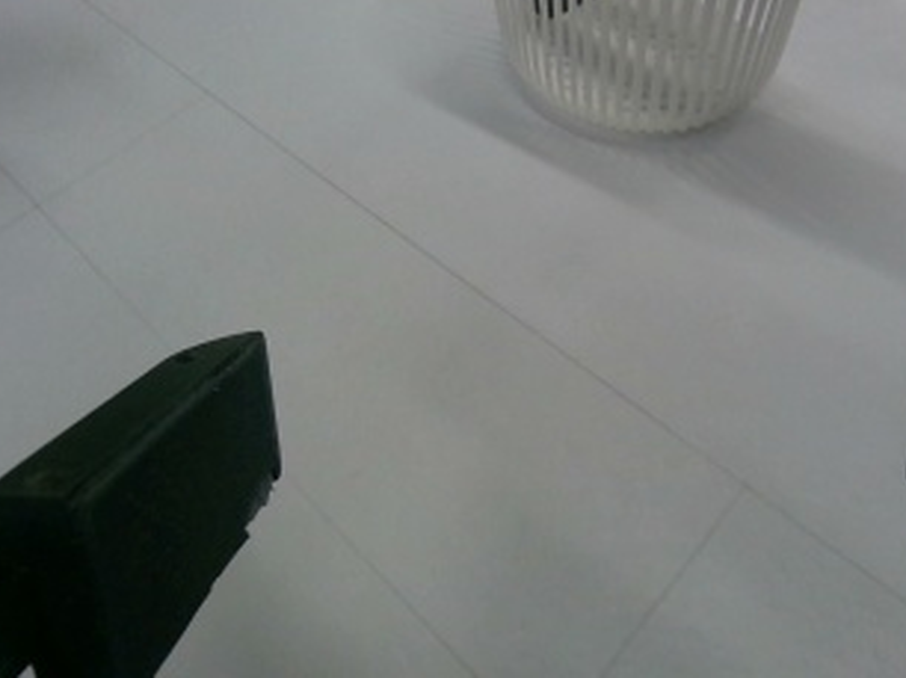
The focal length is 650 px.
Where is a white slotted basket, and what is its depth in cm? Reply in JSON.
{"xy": [643, 45], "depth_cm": 23.1}
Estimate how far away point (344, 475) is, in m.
0.209
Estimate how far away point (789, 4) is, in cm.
23.4
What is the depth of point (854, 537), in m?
0.186
